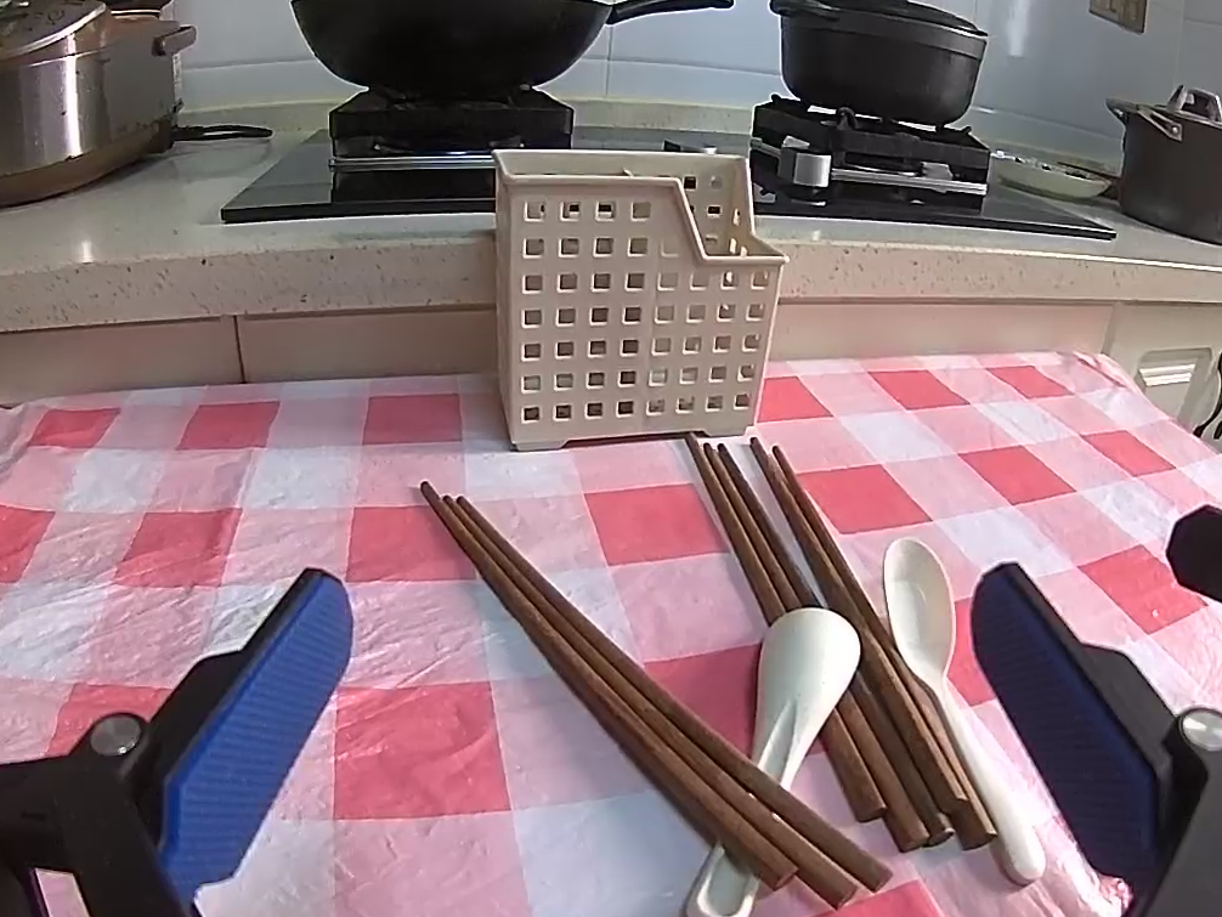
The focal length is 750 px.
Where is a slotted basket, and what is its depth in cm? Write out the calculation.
Pixel: (635, 271)
Endpoints: (498, 299), (778, 295)
Size in the image = √((778 − 498)² + (299 − 295)²) = 280 px
Actual size ≈ 14.0 cm
Depth = focal length × actual size ÷ size in the image = 750 × 14.0 ÷ 280 = 37.5 cm
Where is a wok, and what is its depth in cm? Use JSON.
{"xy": [446, 45], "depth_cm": 54.5}
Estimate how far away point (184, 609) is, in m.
0.251
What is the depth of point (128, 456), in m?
0.339
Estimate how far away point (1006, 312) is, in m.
0.574
